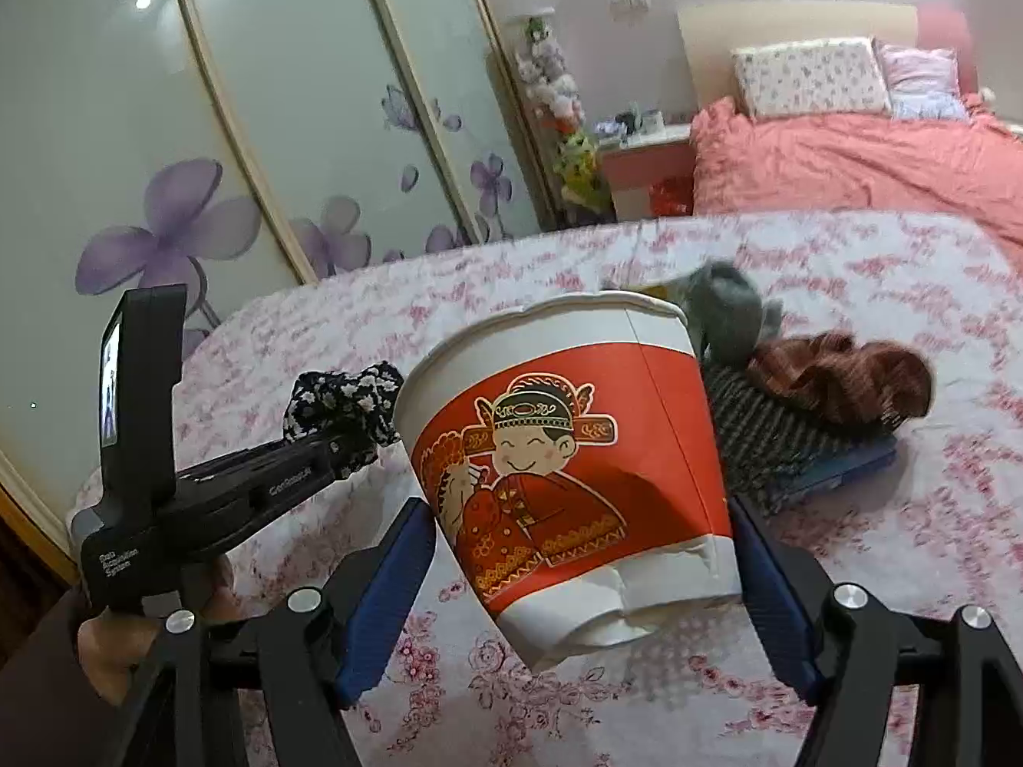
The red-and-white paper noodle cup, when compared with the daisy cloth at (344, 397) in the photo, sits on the right.
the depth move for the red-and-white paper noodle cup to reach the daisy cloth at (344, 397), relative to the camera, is farther
